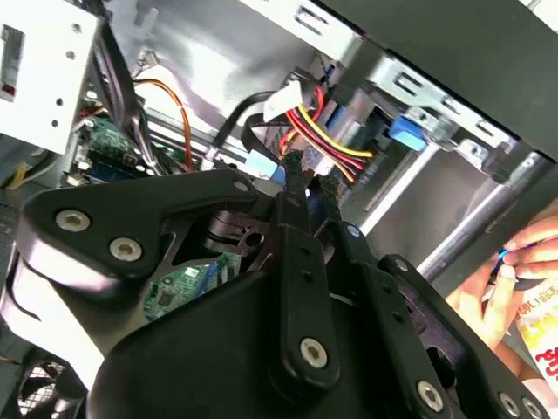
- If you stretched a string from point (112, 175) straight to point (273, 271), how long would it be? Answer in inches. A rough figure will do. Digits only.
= 10
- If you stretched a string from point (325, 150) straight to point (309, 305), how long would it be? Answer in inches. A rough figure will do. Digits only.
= 4
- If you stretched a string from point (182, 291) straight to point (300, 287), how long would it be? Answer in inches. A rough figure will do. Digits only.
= 14
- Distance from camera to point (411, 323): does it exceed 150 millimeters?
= No
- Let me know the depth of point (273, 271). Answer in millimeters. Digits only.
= 86
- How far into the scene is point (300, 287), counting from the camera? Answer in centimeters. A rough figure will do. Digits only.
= 8
